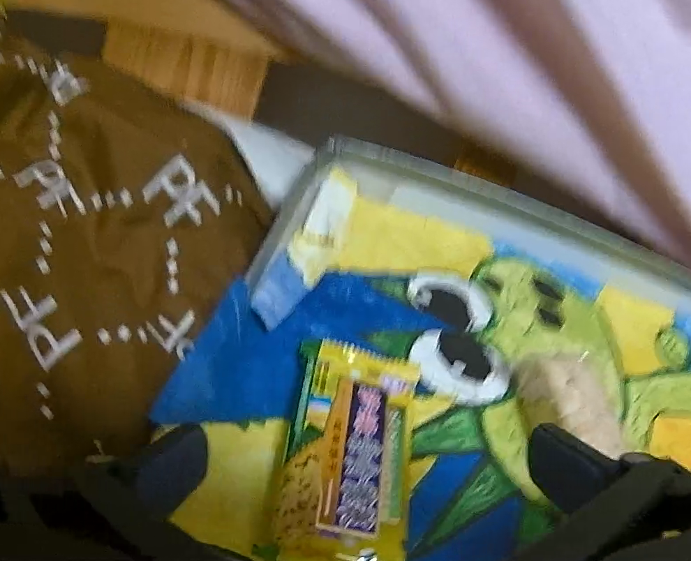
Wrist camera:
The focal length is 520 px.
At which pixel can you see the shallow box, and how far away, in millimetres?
[504, 192], 328 millimeters
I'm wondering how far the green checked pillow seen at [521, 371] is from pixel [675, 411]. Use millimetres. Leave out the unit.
No green checked pillow in view.
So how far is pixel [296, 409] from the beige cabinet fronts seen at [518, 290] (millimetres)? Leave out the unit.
No beige cabinet fronts in view.
